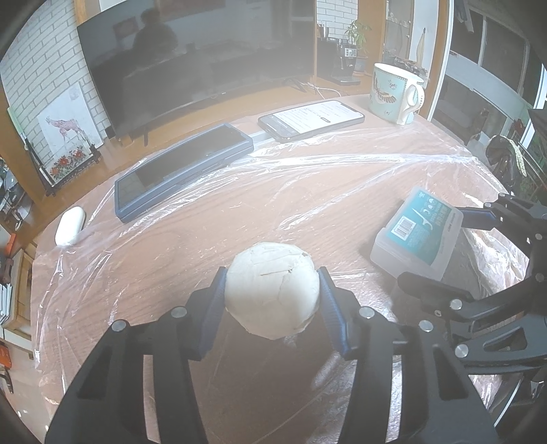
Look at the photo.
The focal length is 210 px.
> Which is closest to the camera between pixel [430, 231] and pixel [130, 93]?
Checking pixel [430, 231] against pixel [130, 93], the one with less depth is pixel [430, 231].
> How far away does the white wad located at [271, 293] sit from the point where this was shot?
The image puts the white wad located at [271, 293] at a depth of 3.8 in.
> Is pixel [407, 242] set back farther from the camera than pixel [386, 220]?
No
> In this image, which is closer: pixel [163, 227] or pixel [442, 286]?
Looking at pixel [163, 227] and pixel [442, 286], what sits nearer the lens is pixel [442, 286].
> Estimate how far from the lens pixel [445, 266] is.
The image puts pixel [445, 266] at a depth of 3.8 in.
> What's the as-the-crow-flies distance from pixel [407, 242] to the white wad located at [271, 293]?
Measured point to point, pixel [407, 242] and the white wad located at [271, 293] are 3.6 in apart.
